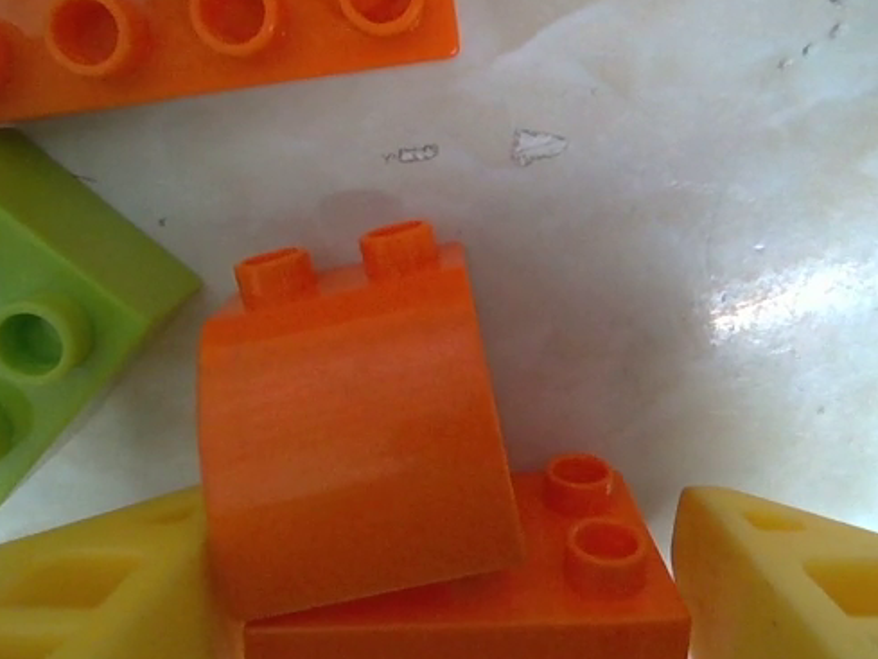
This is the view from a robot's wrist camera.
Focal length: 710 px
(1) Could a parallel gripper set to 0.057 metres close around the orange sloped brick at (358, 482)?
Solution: Yes
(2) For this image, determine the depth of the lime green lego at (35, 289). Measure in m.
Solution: Roughly 0.077 metres.
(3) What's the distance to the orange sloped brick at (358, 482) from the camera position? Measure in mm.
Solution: It's roughly 72 millimetres from the lens.
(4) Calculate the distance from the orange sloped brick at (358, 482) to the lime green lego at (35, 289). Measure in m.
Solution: 0.042 metres
